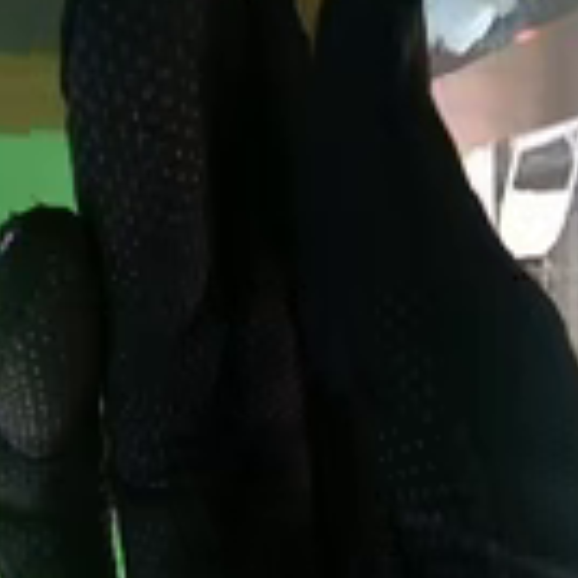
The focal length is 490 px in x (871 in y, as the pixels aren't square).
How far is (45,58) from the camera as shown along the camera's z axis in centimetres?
27.0

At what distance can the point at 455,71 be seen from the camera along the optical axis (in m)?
0.36

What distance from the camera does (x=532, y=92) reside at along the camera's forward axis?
0.41 metres

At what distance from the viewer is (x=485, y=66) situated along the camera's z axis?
14.23 inches
